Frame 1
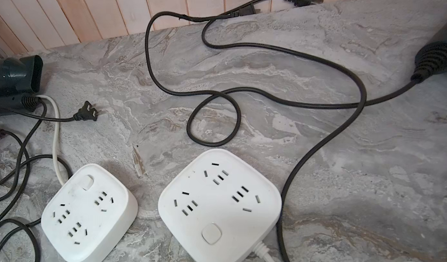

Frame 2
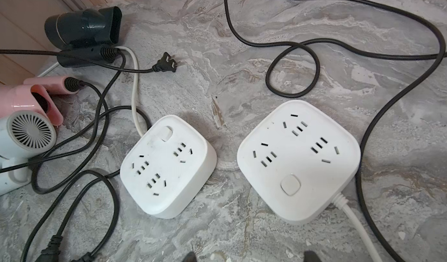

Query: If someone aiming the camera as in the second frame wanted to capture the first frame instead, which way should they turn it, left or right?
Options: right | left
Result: right
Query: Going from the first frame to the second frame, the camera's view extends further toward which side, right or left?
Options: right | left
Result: left
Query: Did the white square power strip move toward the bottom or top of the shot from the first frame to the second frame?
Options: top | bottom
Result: top
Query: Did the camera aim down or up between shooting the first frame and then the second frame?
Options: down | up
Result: down
